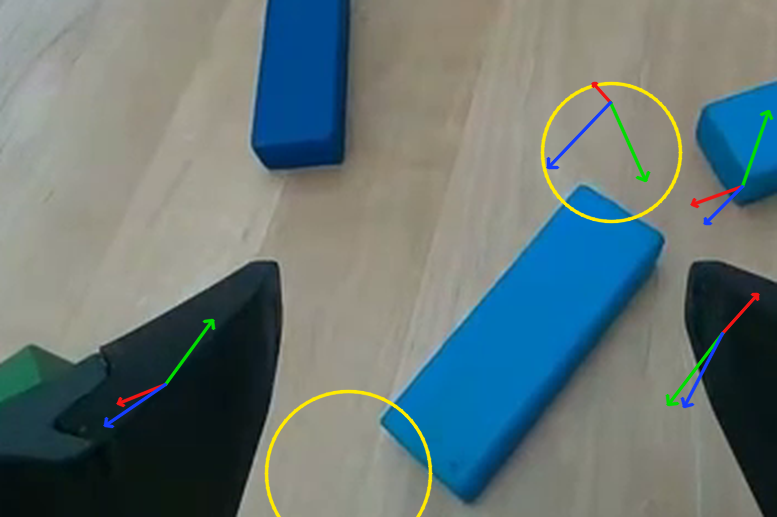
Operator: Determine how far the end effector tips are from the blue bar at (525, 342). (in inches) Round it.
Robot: 2
